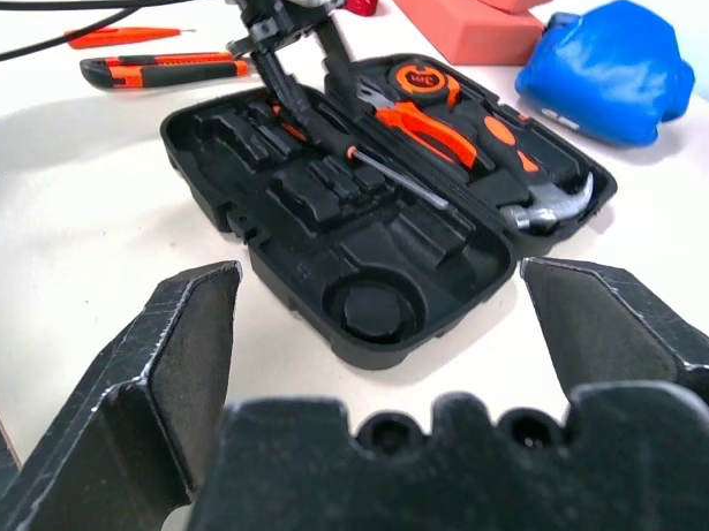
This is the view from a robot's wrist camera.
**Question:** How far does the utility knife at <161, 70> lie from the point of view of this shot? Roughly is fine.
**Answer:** ~39 centimeters

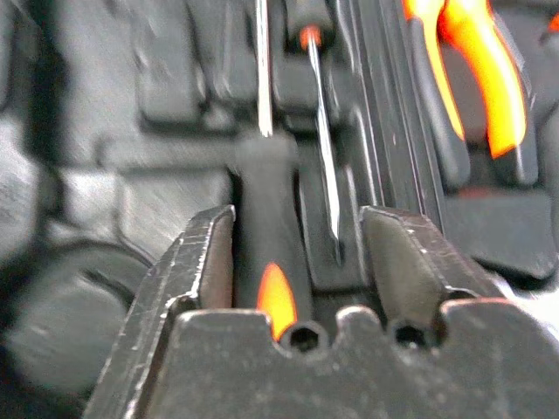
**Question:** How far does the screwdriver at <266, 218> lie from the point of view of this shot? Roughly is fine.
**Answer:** ~11 centimeters

